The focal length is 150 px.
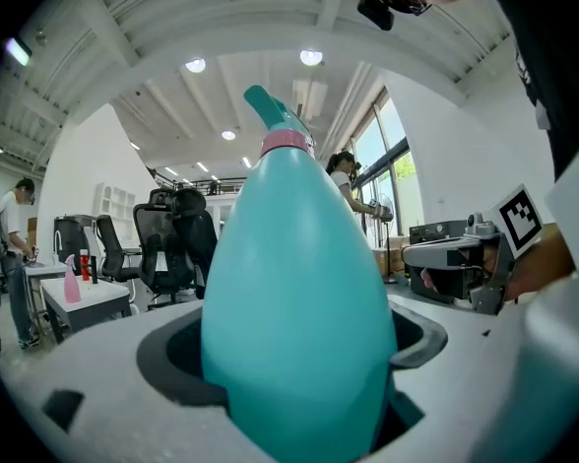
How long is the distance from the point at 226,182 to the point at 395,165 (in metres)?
6.570

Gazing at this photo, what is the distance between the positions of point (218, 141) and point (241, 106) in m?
2.073

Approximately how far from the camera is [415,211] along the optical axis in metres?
2.527

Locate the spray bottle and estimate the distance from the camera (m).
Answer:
(297, 298), 0.050 m

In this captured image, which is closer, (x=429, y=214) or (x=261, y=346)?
(x=261, y=346)

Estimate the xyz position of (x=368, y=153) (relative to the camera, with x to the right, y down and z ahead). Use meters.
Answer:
(2.456, -2.451, 3.915)

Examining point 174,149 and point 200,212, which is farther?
point 174,149

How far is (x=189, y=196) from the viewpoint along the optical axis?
797mm

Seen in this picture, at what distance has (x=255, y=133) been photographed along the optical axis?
5.981m

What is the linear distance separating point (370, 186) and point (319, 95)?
331.4 cm

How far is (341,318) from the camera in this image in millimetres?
48

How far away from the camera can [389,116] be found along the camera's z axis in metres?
2.698

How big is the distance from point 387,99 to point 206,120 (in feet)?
21.034

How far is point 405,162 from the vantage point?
2586mm

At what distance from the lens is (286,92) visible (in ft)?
12.221

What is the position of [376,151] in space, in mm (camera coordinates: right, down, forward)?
(2485, -2312, 3519)

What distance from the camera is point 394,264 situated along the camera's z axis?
7.331 feet

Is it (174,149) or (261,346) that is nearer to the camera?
(261,346)
